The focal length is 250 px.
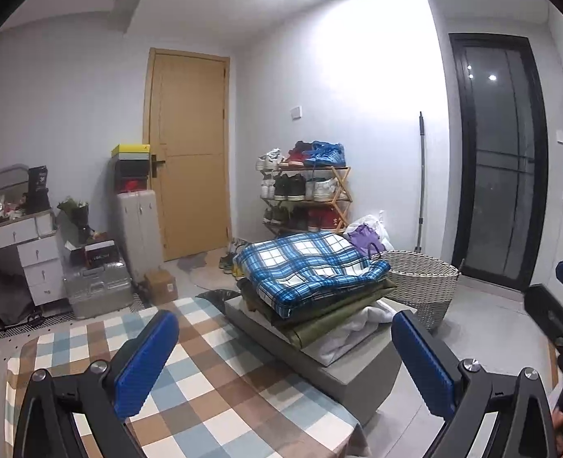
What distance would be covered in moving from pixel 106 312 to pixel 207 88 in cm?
208.8

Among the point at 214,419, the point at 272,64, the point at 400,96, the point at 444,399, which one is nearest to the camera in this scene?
the point at 444,399

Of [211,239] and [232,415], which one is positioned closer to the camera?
[232,415]

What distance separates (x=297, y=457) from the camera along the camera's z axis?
227mm

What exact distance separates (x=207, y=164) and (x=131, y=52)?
1363 millimetres

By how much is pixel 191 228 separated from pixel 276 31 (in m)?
1.994

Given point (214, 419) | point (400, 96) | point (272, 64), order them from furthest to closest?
point (272, 64), point (400, 96), point (214, 419)

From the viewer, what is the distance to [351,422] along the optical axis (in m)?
0.278

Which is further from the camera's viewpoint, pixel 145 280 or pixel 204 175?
pixel 204 175

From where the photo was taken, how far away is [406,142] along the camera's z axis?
1.183 m

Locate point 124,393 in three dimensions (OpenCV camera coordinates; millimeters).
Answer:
(-52, 53, 57)

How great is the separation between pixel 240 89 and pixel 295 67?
753mm

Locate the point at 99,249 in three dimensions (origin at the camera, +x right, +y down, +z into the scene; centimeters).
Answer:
(-107.6, 10.4, 120.7)

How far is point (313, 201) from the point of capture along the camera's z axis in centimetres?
135.6

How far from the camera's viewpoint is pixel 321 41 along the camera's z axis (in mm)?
1428

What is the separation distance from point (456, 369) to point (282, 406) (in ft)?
1.116

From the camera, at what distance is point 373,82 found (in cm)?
123.8

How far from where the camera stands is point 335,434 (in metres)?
0.261

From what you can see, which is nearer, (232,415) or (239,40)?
(232,415)

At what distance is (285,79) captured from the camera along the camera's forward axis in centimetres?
176.1

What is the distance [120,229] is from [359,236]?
1494 millimetres

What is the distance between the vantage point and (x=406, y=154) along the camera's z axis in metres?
1.197

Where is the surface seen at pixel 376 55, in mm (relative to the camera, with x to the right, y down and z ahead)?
(560, -1043, 1167)
